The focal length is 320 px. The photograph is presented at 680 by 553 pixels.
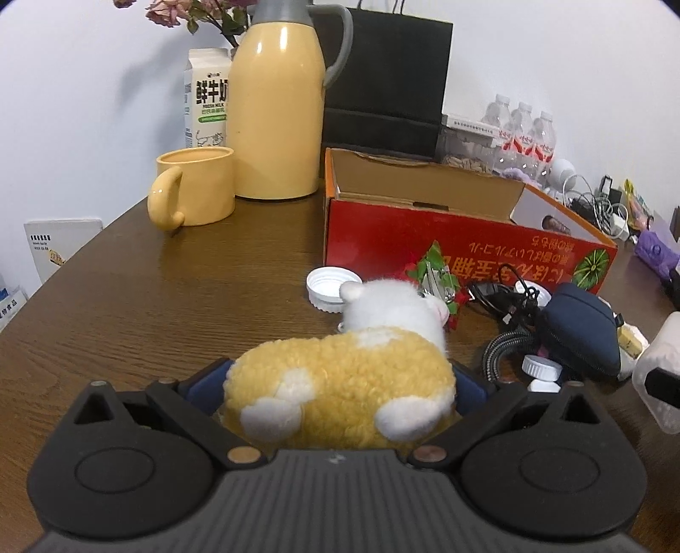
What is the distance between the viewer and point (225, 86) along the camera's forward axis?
41.2cm

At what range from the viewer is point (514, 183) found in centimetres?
43.5

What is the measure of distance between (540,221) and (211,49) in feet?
1.933

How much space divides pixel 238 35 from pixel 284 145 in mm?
267

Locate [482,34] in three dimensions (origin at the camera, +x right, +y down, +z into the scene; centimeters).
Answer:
(30.5, -53.0, 46.6)

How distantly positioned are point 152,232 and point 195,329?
182 millimetres

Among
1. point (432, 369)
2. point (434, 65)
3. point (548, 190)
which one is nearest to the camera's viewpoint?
point (432, 369)

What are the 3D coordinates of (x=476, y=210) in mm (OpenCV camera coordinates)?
(219, -117, 462)

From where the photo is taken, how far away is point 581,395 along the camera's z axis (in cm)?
7.4

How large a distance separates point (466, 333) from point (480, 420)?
160 mm

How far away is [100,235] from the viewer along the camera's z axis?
0.298m

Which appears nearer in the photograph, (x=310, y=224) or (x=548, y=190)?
(x=310, y=224)

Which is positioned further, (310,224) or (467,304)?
(310,224)

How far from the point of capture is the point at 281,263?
280mm

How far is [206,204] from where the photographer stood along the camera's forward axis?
323 mm

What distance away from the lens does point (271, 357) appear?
11.1 centimetres

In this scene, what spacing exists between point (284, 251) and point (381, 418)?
0.226 meters

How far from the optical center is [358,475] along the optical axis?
0.176 ft

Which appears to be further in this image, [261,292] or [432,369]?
[261,292]

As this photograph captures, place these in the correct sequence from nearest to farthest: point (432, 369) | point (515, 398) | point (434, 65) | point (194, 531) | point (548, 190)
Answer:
point (194, 531) → point (515, 398) → point (432, 369) → point (434, 65) → point (548, 190)

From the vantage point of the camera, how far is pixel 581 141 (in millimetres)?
575

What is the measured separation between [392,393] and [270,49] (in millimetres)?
400

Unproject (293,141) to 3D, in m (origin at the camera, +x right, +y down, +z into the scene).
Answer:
(-0.058, -0.183, 0.377)
